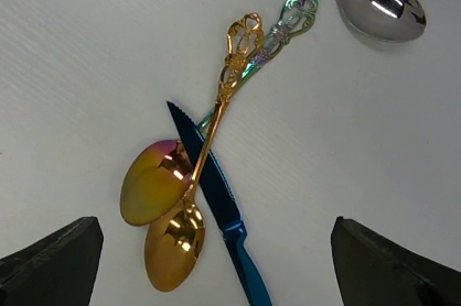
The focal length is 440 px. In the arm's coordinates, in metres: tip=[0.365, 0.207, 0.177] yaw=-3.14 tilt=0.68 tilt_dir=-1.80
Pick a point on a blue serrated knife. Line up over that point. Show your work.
Blue serrated knife: at (215, 189)
Going straight down, the gripper lands at: (175, 151)
Offset right in the picture ≈ 0.029 m
Offset up in the picture ≈ -0.031 m
Picture right, in the arm's axes = (cos(yaw), sin(yaw)) = (cos(-3.14), sin(-3.14)) = (-1.000, -0.002)
Picture up, in the arm's axes = (-sin(yaw), cos(yaw)) = (0.002, -1.000)
Move = offset right * picture right + offset up * picture up = 0.029 * (-1.000, -0.002) + (-0.031) * (0.002, -1.000) = (-0.029, 0.031) m
Target = tip + move = (0.365, 0.207) + (-0.029, 0.031) = (0.336, 0.238) m
Length of the move = sqrt((-0.029)^2 + 0.031^2) = 0.042 m
Lined up before moving (within 0.02 m)? 0.042 >= 0.02, so no
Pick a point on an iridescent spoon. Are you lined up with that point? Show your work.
Iridescent spoon: at (157, 179)
Going straight down, the gripper lands at: (175, 151)
Offset right in the picture ≈ -0.014 m
Offset up in the picture ≈ -0.018 m
Picture right, in the arm's axes = (cos(yaw), sin(yaw)) = (cos(-3.14), sin(-3.14)) = (-1.000, -0.002)
Picture up, in the arm's axes = (-sin(yaw), cos(yaw)) = (0.002, -1.000)
Move = offset right * picture right + offset up * picture up = -0.014 * (-1.000, -0.002) + (-0.018) * (0.002, -1.000) = (0.014, 0.018) m
Target = tip + move = (0.365, 0.207) + (0.014, 0.018) = (0.379, 0.225) m
Length of the move = sqrt(0.014^2 + 0.018^2) = 0.023 m
Lined up (within 0.02 m)? 0.023 >= 0.02, so no
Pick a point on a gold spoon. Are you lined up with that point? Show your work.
Gold spoon: at (177, 235)
Going straight down, the gripper lands at: (175, 151)
Offset right in the picture ≈ -0.001 m
Offset up in the picture ≈ -0.059 m
Picture right, in the arm's axes = (cos(yaw), sin(yaw)) = (cos(-3.14), sin(-3.14)) = (-1.000, -0.002)
Picture up, in the arm's axes = (-sin(yaw), cos(yaw)) = (0.002, -1.000)
Move = offset right * picture right + offset up * picture up = -0.001 * (-1.000, -0.002) + (-0.059) * (0.002, -1.000) = (0.001, 0.059) m
Target = tip + move = (0.365, 0.207) + (0.001, 0.059) = (0.366, 0.266) m
Length of the move = sqrt(0.001^2 + 0.059^2) = 0.059 m
Lined up (within 0.02 m)? 0.059 >= 0.02, so no
